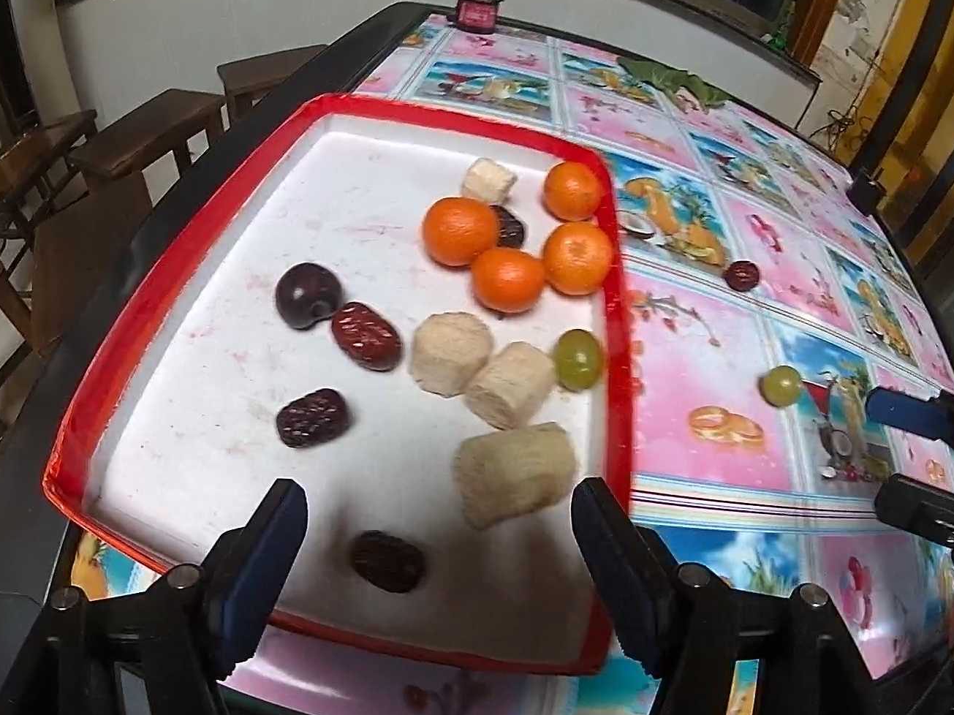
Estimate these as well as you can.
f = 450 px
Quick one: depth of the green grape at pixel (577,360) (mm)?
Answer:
Roughly 179 millimeters.
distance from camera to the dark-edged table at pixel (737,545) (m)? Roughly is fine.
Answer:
Roughly 0.16 meters.
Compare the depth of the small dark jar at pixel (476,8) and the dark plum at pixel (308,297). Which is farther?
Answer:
The small dark jar.
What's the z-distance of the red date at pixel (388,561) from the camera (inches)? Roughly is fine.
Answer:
Roughly 5 inches.
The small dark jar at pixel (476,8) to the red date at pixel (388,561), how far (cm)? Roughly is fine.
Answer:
Roughly 63 centimeters.
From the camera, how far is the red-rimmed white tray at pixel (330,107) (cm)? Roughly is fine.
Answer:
Roughly 27 centimeters.
